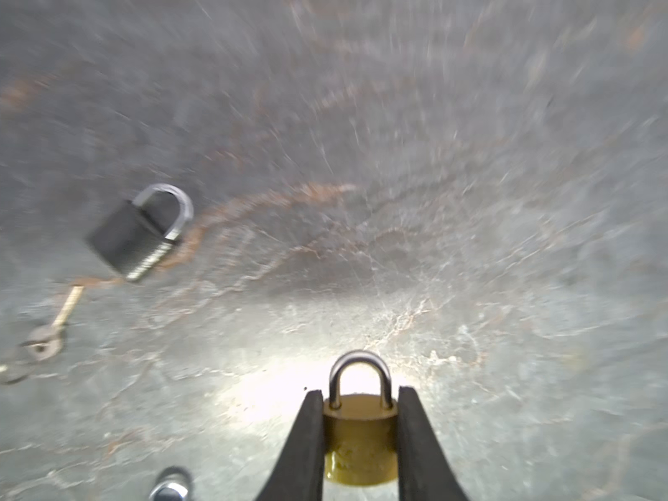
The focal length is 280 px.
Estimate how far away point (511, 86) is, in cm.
18.5
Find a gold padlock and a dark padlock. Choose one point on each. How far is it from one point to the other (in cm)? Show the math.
Gold padlock: at (358, 415), depth ≈ 7.8 cm
Dark padlock: at (127, 241), depth ≈ 14.8 cm
Gap across the image ≈ 12.9 cm
Depth gap = 14.8 - 7.8 = 7.0 cm
Total distance = √(gap across the image² + depth gap²) = √(12.9² + 7.0²) = 14.7 cm
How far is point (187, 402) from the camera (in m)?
0.165
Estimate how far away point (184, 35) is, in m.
0.159
